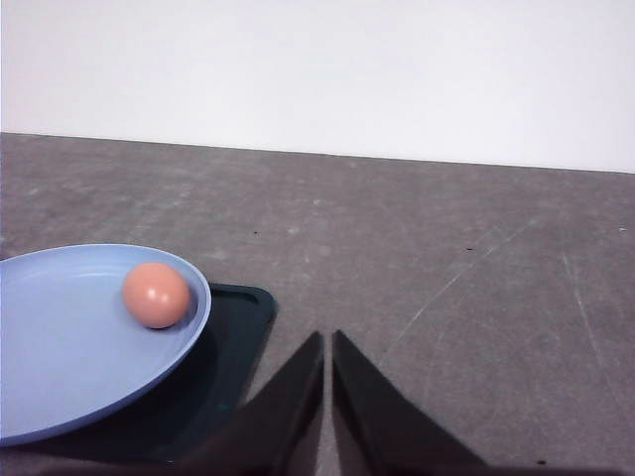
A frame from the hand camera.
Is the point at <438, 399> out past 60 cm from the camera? no
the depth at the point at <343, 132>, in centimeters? 71.0 cm, roughly.
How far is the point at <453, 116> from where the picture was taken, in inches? It's about 27.0 in away.
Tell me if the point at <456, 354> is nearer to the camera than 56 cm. yes
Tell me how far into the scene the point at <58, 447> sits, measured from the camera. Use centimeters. Around 24.4 cm.
